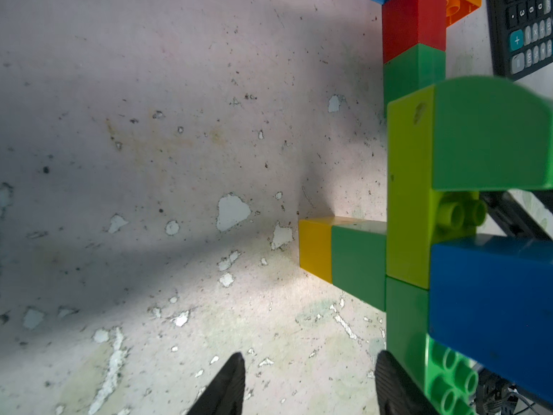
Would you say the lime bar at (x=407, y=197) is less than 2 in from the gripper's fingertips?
No

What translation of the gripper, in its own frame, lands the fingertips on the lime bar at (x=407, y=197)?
Right 1.4 in; up 2.1 in; forward 0.8 in

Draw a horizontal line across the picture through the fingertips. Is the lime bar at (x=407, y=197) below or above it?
Above

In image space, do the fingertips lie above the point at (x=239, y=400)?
Yes

